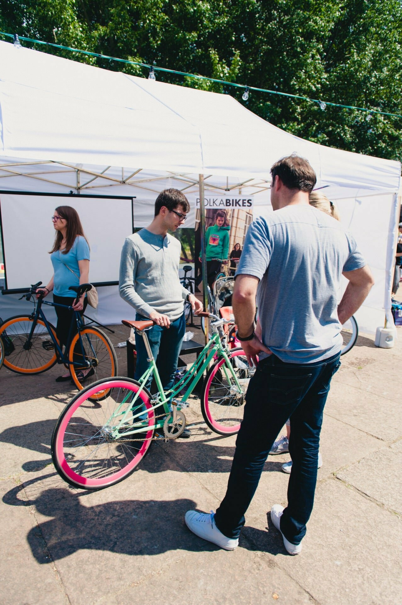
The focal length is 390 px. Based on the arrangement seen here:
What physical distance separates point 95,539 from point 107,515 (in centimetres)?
18

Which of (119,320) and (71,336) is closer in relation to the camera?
(71,336)

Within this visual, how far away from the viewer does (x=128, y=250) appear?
8.68 ft

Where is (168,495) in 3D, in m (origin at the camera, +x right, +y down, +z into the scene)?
(-0.21, 1.22, 2.45)

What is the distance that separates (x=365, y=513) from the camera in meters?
2.35

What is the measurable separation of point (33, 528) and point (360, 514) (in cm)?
190

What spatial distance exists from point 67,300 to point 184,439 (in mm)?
1848

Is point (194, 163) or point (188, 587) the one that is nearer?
point (188, 587)

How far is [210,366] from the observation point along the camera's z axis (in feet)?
10.3

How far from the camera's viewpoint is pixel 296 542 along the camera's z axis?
200 cm

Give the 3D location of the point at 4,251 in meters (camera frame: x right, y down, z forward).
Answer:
(-2.97, -0.77, 5.88)

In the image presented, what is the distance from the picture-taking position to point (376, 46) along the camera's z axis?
44.1 ft

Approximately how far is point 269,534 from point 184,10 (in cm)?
1356

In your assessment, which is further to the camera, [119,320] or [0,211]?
[119,320]

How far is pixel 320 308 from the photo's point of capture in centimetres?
172

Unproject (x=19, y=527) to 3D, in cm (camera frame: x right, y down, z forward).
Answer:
(-101, 125, 216)

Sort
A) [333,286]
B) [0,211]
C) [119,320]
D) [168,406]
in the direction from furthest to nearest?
[119,320], [0,211], [168,406], [333,286]

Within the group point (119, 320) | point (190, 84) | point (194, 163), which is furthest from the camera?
point (190, 84)

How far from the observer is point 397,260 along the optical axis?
27.3 feet

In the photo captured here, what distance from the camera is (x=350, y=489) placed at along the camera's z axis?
101 inches

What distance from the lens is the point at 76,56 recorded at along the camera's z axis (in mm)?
11070

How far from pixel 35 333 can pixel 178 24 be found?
11693 millimetres

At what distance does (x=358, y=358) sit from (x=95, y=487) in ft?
13.2
